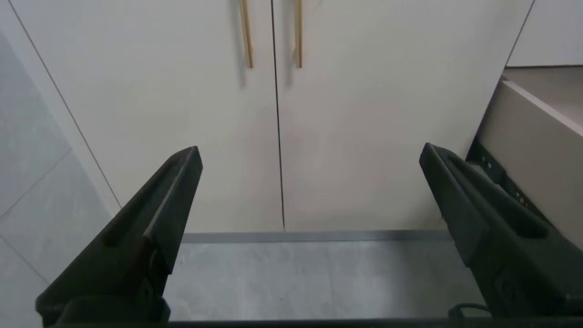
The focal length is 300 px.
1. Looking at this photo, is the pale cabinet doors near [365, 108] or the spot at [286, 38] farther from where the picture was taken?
The pale cabinet doors near [365, 108].
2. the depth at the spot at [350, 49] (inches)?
Approx. 19.4 inches.
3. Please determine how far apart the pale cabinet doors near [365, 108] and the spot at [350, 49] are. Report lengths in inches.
Approx. 4.6 inches.
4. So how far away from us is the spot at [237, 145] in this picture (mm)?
Approx. 616 millimetres.
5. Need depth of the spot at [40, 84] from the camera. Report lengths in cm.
Approx. 53.9 centimetres.
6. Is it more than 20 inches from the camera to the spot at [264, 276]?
Yep.
